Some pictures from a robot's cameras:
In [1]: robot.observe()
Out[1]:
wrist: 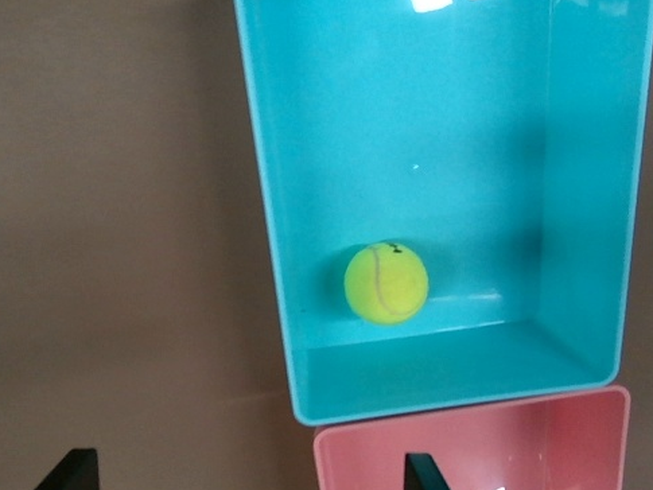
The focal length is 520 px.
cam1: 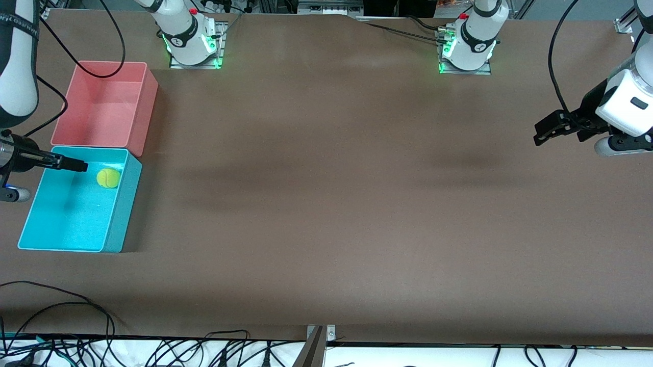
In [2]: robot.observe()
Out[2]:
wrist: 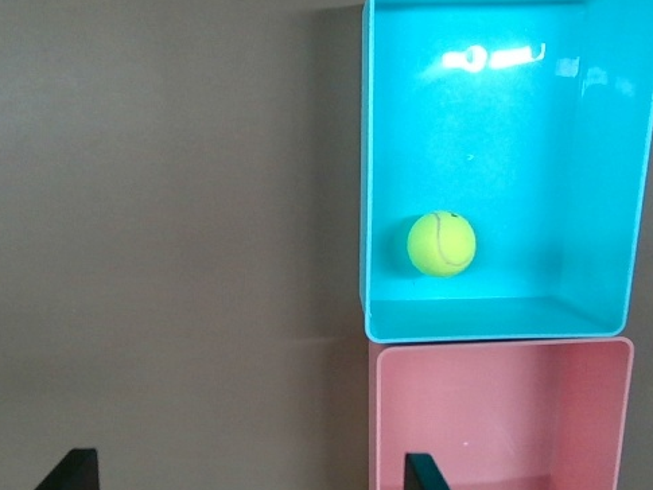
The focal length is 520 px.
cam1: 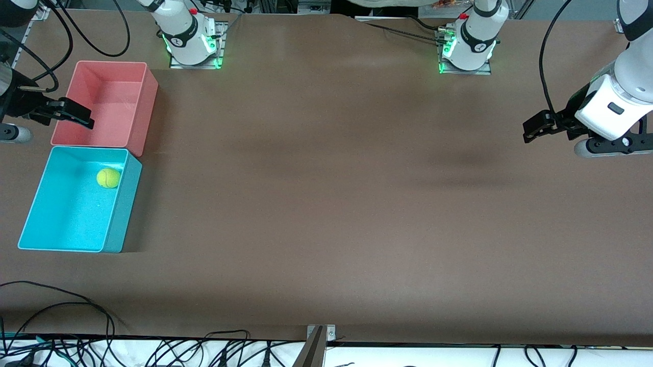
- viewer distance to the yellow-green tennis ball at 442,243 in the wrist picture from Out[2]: 0.493m
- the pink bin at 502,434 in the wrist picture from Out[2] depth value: 0.602m
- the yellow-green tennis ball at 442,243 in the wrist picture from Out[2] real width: 0.064m
